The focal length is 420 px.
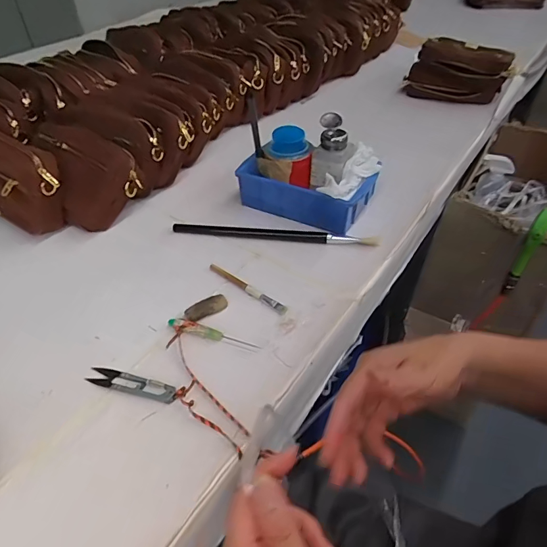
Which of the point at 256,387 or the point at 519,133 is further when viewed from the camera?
the point at 519,133

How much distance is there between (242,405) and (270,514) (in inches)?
7.42

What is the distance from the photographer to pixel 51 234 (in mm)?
636

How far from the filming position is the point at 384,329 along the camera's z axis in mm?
1084

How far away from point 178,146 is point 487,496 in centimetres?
93.8

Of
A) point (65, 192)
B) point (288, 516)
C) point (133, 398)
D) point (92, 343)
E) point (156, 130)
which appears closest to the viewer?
point (288, 516)

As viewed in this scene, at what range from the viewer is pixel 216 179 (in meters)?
0.689

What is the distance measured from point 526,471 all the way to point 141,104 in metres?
1.022

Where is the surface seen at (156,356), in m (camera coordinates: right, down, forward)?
(-0.131, 0.093, 0.474)

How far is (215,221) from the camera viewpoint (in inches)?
25.54

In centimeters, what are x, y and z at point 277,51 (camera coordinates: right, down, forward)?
(0.9, -48.6, 92.8)

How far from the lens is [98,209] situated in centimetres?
64.0

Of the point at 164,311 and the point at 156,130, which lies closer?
the point at 164,311

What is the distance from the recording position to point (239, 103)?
847 mm

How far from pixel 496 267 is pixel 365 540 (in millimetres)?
552

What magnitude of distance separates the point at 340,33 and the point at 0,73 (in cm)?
76.6

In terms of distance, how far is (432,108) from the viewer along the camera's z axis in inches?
41.39

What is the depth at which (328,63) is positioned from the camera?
1.022 m

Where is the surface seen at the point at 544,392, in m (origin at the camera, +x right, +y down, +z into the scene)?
(0.241, 0.107, 0.378)

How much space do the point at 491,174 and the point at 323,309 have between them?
0.800 meters

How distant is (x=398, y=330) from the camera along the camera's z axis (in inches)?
42.96

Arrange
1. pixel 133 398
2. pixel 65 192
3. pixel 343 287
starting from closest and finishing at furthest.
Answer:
pixel 133 398, pixel 343 287, pixel 65 192

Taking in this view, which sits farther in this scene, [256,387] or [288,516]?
[256,387]
